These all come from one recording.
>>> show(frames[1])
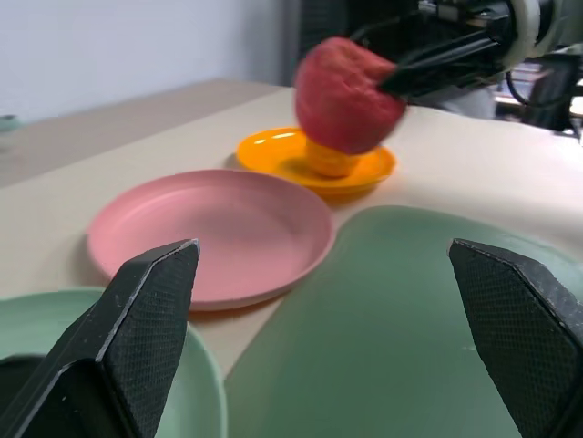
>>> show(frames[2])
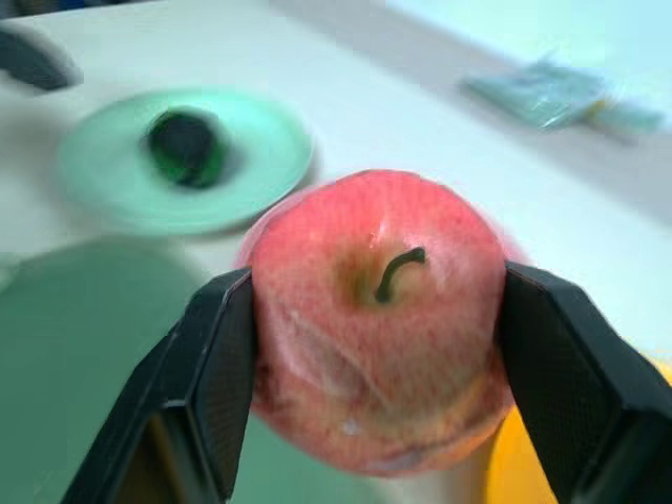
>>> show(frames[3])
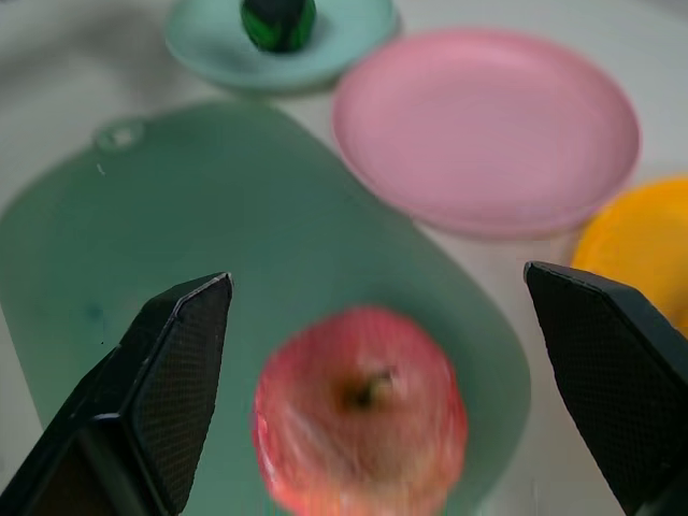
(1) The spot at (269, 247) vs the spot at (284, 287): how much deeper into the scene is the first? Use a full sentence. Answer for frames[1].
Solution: The depth gap between the spot at (284, 287) and the farther spot at (269, 247) is 5.1 cm.
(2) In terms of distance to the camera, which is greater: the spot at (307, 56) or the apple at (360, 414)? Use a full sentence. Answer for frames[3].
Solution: Seen from the camera, of the spot at (307, 56) and the apple at (360, 414) the further one is the spot at (307, 56).
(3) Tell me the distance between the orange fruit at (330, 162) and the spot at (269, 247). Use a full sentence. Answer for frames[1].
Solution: The 3D distance between the orange fruit at (330, 162) and the spot at (269, 247) comes to 15.5 cm.
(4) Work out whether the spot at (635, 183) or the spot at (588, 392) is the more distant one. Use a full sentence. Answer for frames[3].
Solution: From the camera's viewpoint, the farther of the spot at (635, 183) and the spot at (588, 392) is the spot at (635, 183).
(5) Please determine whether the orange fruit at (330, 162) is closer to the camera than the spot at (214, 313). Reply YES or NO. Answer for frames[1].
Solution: NO.
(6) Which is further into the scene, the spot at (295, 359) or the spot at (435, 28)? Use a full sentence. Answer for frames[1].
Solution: When the spot at (295, 359) and the spot at (435, 28) are compared by camera distance, the farther is the spot at (435, 28).
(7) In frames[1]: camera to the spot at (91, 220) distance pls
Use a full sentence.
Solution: The spot at (91, 220) appears at a camera distance of 32.3 cm.
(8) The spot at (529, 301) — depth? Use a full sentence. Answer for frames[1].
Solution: Relative to the camera, the spot at (529, 301) sits at a depth of 6.8 cm.
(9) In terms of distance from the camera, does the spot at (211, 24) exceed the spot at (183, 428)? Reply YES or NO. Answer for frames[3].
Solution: YES.
